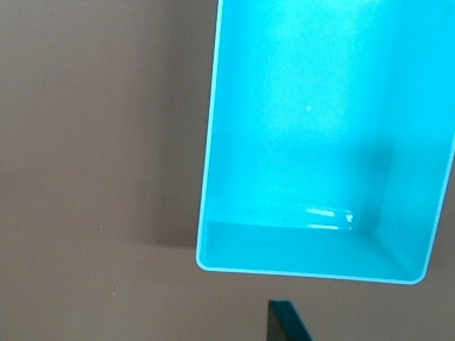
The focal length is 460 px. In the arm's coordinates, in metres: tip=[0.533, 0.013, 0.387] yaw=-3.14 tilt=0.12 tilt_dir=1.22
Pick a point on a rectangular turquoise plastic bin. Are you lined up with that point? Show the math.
Rectangular turquoise plastic bin: pixel (347, 49)
Where the gripper would land: (168, 117)
Error right in the picture ≈ 0.203 m
Error up in the picture ≈ 0.078 m
Picture right, in the arm's axes = (cos(yaw), sin(yaw)) = (cos(-3.14), sin(-3.14)) = (-1.000, -0.002)
Picture up, in the arm's axes = (-sin(yaw), cos(yaw)) = (0.002, -1.000)
Move = error right × picture right + error up × picture up = 0.203 × (-1.000, -0.002) + 0.078 × (0.002, -1.000) = (-0.203, -0.078) m
New position = tip + move = (0.533, 0.013) + (-0.203, -0.078) = (0.330, -0.065) m
Distance to move = √((-0.203)² + (-0.078)²) = 0.217 m
Lined up (within 0.02 m)? 0.217 ≥ 0.02, so no
